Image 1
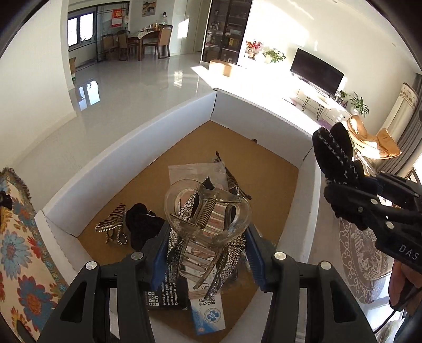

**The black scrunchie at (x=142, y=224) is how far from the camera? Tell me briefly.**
18.9 centimetres or so.

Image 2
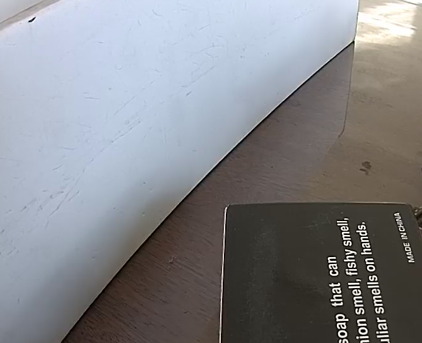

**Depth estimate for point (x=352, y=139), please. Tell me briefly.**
It's 20.4 centimetres away.

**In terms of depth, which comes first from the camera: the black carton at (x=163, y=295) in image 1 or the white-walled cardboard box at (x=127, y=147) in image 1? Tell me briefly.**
That would be the black carton.

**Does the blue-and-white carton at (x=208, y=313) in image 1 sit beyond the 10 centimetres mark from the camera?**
yep

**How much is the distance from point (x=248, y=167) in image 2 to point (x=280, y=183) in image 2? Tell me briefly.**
Around 2.0 centimetres, point to point.

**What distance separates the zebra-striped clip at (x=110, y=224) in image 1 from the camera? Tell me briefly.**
18.2 centimetres or so.

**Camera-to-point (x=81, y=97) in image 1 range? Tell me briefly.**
Looks like 158.8 centimetres.

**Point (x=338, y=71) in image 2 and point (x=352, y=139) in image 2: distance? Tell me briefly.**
That's roughly 9.2 centimetres.

